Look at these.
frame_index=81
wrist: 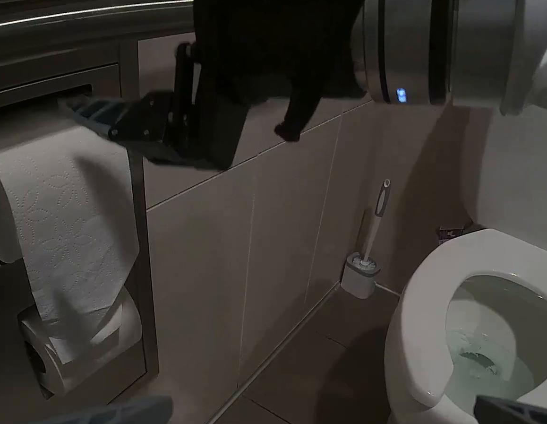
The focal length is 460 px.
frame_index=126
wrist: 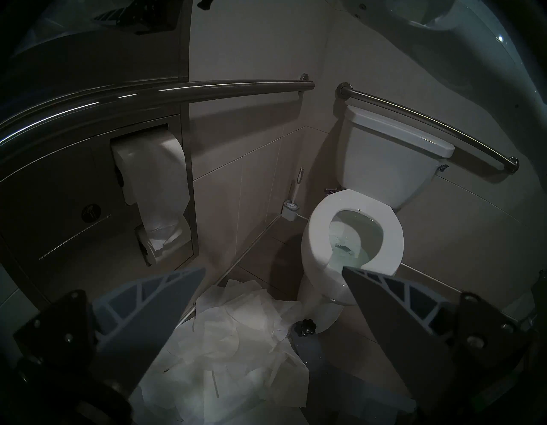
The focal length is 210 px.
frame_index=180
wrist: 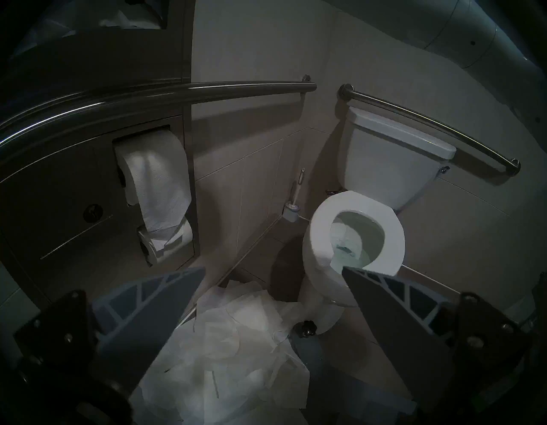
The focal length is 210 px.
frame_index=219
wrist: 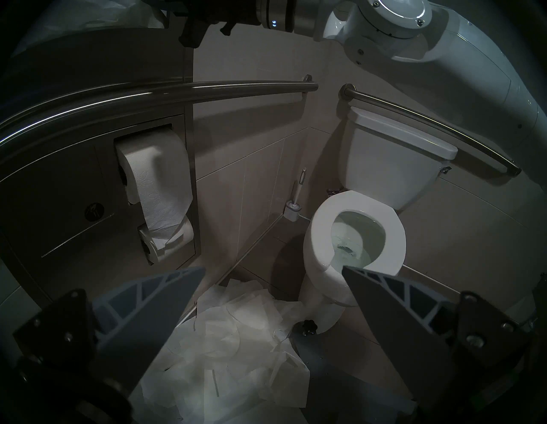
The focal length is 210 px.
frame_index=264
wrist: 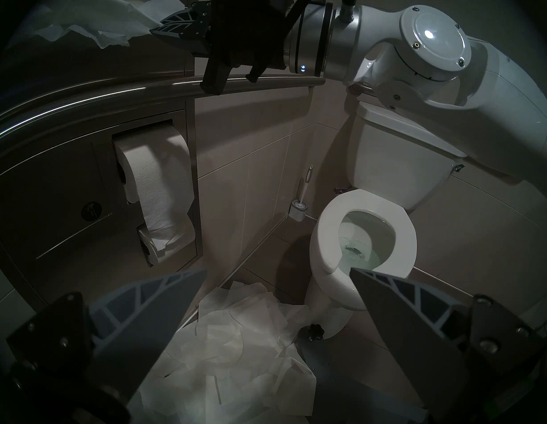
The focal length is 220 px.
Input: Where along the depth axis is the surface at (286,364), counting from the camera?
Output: Roughly 26.4in from the viewpoint.
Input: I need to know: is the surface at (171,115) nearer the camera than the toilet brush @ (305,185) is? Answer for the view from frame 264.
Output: yes
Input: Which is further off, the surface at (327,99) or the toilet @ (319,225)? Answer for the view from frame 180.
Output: The more distant is the surface at (327,99).
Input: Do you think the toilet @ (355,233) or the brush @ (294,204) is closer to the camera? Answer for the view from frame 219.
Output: The toilet is nearer.
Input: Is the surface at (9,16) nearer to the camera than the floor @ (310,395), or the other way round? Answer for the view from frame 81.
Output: The surface at (9,16).
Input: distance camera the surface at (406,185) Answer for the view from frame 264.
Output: The surface at (406,185) sits about 33.9in away.
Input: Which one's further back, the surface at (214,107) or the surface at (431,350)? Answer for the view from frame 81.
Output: It would be the surface at (431,350).
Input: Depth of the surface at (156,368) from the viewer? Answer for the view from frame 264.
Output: Its depth is about 24.1in.
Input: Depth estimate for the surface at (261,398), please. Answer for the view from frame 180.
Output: Depth: 23.9in.
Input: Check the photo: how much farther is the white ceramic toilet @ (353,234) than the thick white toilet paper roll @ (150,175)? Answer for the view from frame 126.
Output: Looks like 23.1in.
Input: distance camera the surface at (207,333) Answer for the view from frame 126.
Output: The camera is 29.3in from the surface at (207,333).
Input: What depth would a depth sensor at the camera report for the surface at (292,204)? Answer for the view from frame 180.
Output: Somewhere near 55.3in.
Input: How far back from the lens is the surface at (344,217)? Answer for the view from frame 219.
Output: I'd say 35.8in.
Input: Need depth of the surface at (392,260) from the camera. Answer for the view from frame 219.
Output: The depth is 25.7in.
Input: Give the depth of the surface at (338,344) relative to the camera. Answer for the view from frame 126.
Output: Around 33.6in.
